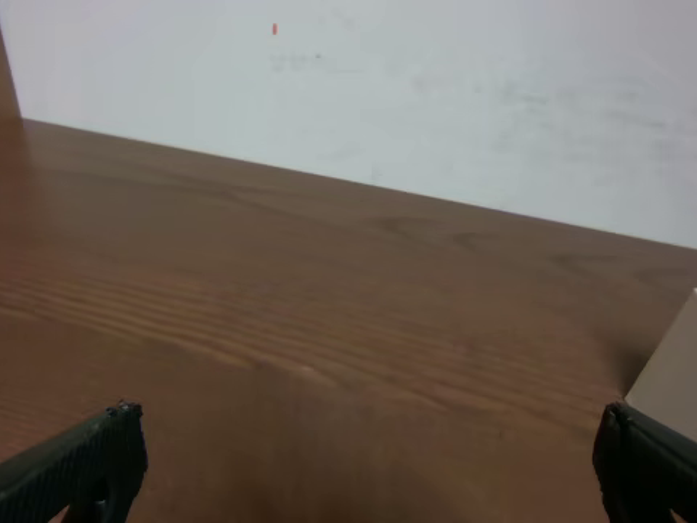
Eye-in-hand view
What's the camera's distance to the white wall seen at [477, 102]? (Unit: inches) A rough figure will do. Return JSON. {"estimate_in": 21}
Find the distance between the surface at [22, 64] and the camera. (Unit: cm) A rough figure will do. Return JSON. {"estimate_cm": 64}
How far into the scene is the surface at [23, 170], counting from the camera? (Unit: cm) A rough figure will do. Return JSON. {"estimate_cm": 54}
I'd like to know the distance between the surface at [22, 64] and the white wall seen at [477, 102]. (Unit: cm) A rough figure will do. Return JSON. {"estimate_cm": 60}
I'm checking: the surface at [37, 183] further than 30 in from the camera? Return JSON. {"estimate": false}
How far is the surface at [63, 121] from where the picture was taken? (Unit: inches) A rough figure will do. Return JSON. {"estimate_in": 26}
